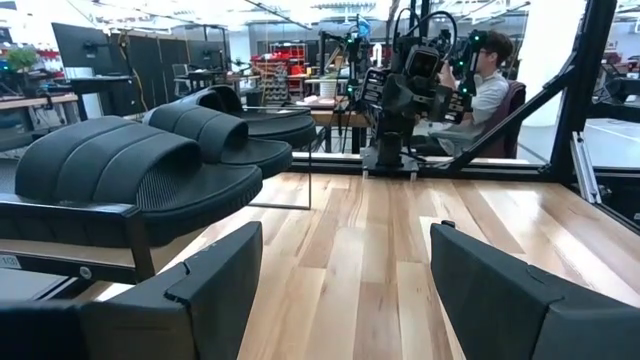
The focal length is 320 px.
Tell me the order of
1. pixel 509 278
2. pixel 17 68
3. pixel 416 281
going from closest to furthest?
pixel 509 278 < pixel 416 281 < pixel 17 68

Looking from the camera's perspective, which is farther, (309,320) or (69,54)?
(69,54)

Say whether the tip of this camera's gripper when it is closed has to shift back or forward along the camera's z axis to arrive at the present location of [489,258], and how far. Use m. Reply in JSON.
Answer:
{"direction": "back", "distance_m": 0.032}

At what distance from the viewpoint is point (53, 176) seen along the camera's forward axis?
0.186m

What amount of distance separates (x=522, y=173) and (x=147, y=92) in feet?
15.789

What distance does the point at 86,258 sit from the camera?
6.35 inches

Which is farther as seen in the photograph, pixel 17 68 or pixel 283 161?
pixel 17 68

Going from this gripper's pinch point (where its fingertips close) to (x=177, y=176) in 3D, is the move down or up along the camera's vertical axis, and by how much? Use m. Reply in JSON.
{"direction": "up", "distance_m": 0.024}

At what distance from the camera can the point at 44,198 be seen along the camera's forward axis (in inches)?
7.17

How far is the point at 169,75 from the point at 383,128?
15.735 feet

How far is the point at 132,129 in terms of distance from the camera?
232 millimetres

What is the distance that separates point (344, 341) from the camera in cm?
31.6

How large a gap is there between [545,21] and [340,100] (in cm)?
311.5

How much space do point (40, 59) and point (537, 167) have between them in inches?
176.04

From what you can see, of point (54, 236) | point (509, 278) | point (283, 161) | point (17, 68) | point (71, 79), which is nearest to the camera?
point (509, 278)

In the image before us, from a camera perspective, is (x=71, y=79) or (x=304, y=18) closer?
(x=71, y=79)

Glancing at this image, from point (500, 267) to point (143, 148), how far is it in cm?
21.5

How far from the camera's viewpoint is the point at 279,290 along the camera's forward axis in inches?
15.40

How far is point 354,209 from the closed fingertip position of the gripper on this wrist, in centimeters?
50.3

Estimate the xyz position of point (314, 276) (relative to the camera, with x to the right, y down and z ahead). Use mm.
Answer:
(-10, 120, 416)

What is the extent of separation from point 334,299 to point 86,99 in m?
4.508

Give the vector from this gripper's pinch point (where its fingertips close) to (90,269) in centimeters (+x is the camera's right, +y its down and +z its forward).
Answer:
(-12.6, 2.4, 5.1)

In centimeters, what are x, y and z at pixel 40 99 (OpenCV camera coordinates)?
(-272.3, -80.6, 309.5)

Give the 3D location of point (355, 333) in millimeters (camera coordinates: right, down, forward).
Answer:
(34, 152, 325)

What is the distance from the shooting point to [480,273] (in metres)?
0.076

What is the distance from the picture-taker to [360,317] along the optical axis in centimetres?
34.6

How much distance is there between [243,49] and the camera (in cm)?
476.7
